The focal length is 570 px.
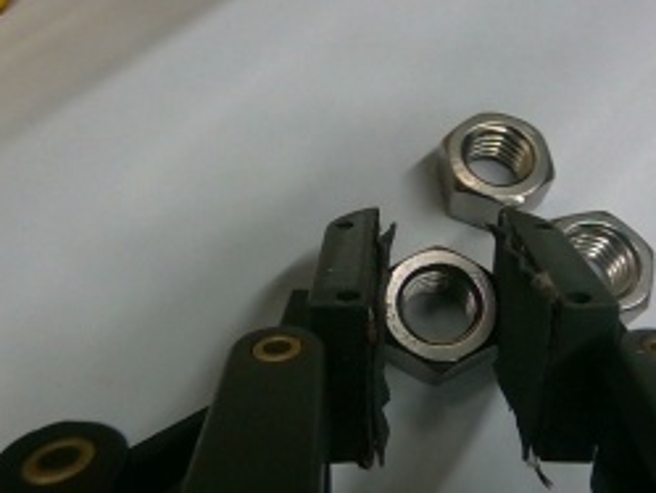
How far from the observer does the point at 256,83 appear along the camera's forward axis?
13.6 centimetres

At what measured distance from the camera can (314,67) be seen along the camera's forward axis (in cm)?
13.7

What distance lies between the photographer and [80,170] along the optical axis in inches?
5.03

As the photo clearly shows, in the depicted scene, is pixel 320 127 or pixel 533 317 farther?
pixel 320 127

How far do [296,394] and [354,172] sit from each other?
2.81 inches

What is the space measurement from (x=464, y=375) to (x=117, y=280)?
69mm

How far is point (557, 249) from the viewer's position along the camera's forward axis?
0.077 m

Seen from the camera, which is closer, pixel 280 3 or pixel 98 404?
pixel 98 404

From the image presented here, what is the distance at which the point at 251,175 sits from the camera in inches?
4.93

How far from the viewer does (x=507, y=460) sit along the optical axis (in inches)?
3.89

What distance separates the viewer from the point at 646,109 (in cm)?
12.8

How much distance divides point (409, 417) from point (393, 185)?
4.8cm

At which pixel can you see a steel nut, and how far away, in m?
(436,312), 0.097 m

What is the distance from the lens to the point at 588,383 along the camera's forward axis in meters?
0.068

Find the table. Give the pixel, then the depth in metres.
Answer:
(156, 188), 0.125 metres

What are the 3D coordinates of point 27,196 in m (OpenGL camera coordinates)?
(-0.062, 0.011, -0.126)

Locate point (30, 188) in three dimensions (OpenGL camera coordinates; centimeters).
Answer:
(-6.2, 1.2, -12.6)

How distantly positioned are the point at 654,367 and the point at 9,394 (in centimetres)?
10.6
